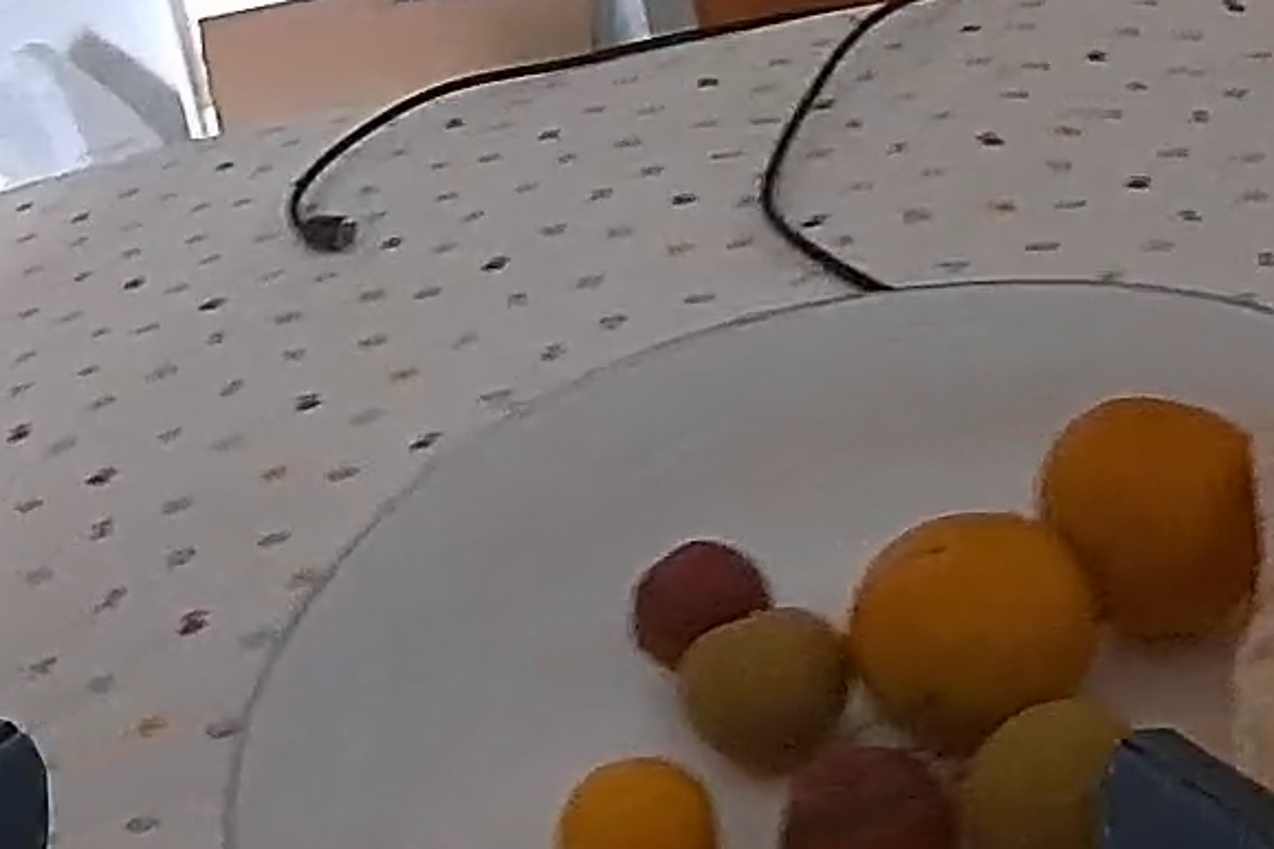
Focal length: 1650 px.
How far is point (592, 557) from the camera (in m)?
0.300
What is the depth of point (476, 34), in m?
1.792
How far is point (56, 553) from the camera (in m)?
0.388
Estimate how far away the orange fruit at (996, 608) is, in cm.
25.9
